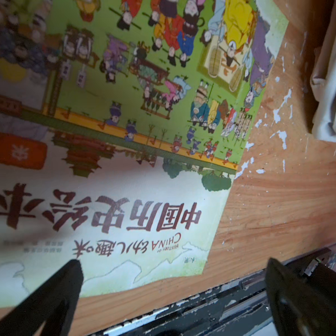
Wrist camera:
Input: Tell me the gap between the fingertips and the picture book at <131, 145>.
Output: 72 millimetres.
